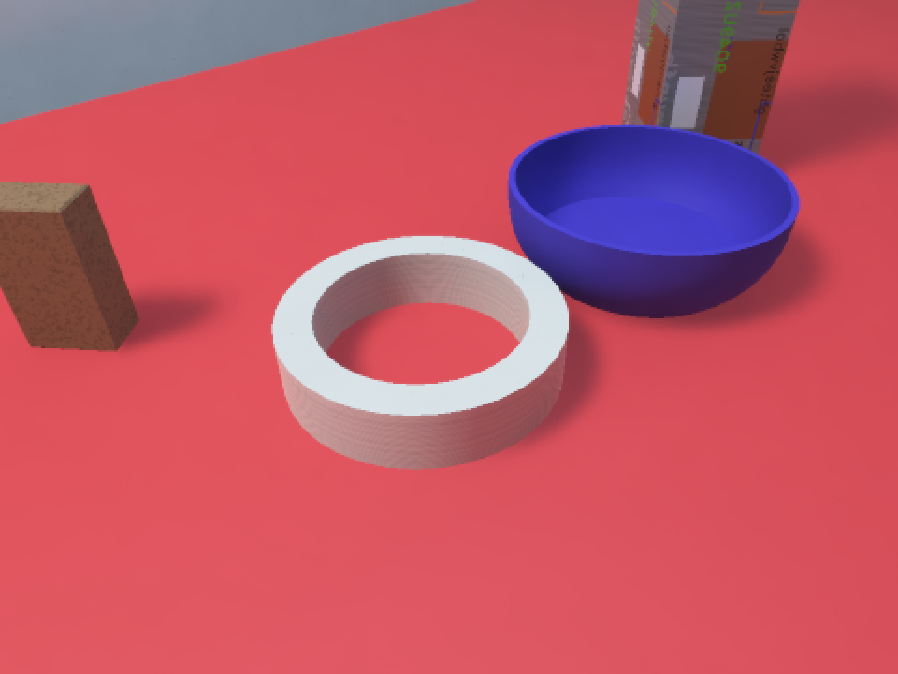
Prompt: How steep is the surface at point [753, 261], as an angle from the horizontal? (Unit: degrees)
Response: 86°

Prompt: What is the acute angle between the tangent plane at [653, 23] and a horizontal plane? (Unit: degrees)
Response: 90°

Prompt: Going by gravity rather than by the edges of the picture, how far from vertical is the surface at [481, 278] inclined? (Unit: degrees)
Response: 0°

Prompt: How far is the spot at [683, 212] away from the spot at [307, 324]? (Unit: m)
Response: 0.19 m

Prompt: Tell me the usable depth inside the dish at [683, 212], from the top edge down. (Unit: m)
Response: 0.03 m

